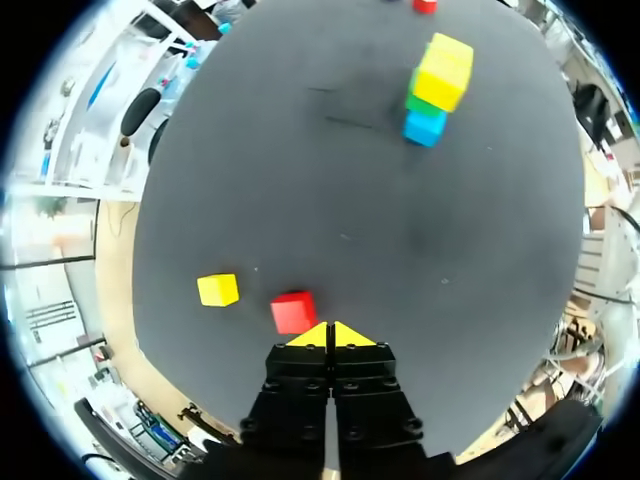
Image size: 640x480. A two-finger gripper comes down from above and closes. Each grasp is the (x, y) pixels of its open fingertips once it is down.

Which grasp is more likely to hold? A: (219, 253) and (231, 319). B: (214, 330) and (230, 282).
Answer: A

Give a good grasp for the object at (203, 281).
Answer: [[207, 262], [239, 313]]

